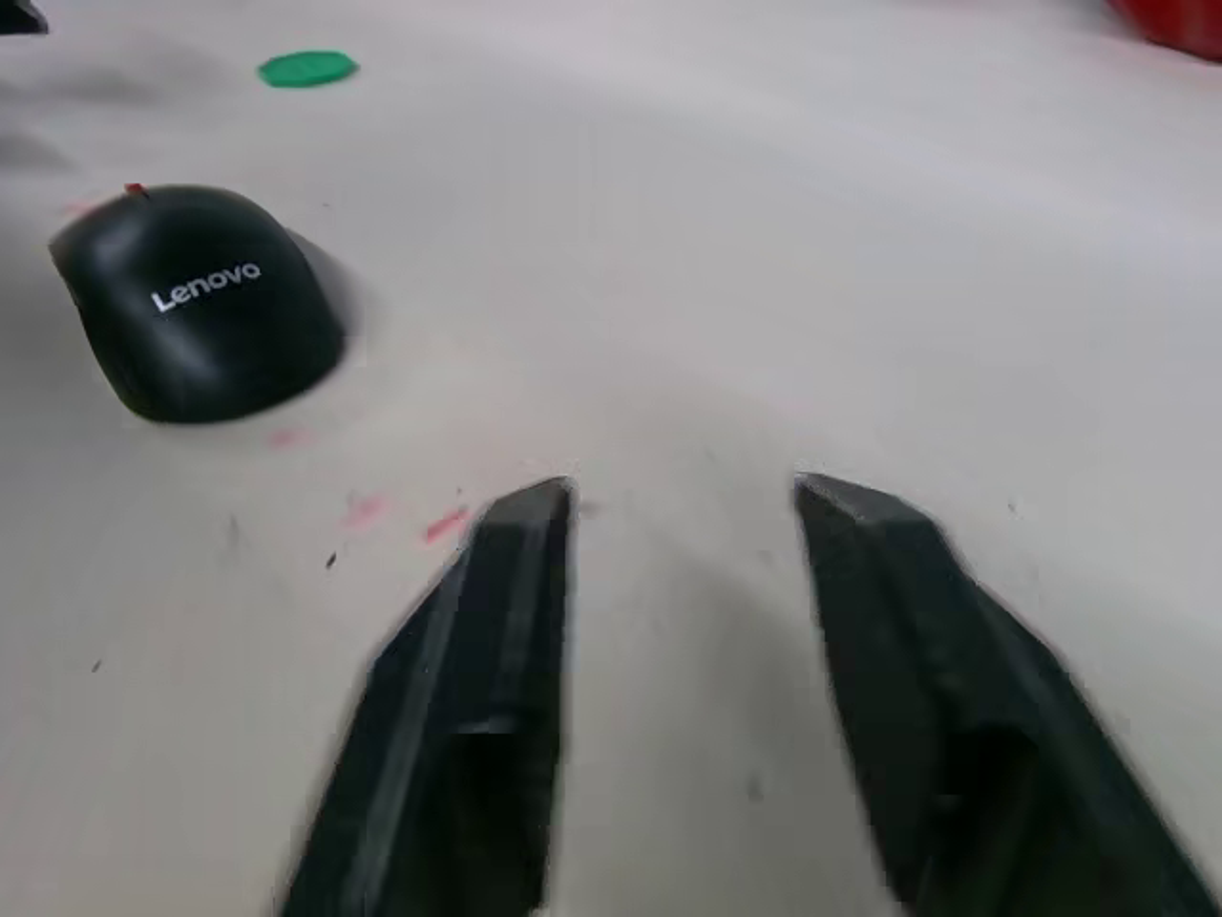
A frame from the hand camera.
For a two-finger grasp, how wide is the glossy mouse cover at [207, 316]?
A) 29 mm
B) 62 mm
B
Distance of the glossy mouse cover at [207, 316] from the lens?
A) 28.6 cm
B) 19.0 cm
B
